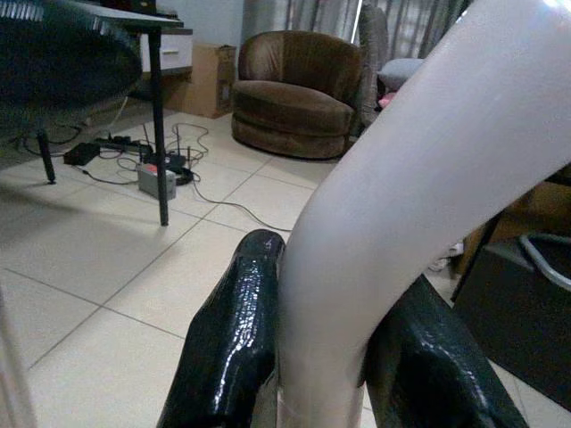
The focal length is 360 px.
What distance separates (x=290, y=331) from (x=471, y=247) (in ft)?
4.12

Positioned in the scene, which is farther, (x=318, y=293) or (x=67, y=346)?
(x=67, y=346)

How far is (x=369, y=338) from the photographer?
2.67 inches

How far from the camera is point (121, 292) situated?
955mm

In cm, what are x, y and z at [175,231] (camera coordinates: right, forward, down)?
(-37.7, 122.3, 7.1)

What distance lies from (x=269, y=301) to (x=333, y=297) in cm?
1.1

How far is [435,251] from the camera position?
6.0 centimetres

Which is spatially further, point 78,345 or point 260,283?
point 78,345

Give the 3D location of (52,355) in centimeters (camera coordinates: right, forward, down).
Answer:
(-51.1, 78.5, 31.5)

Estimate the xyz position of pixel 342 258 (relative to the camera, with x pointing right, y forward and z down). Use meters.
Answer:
(0.009, 0.059, 0.008)

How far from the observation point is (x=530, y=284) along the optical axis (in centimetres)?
82.3

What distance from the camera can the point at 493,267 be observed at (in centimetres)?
87.1

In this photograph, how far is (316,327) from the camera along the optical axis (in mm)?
66

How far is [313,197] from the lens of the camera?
0.229 feet

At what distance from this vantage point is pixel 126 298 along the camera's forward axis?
94.0 centimetres

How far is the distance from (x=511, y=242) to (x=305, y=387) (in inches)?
39.84

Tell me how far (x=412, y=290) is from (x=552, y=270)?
918 millimetres

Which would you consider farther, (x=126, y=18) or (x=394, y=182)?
(x=126, y=18)

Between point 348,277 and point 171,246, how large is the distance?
1.16 m

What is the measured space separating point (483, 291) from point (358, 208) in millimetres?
991

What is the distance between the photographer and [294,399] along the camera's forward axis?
0.07m
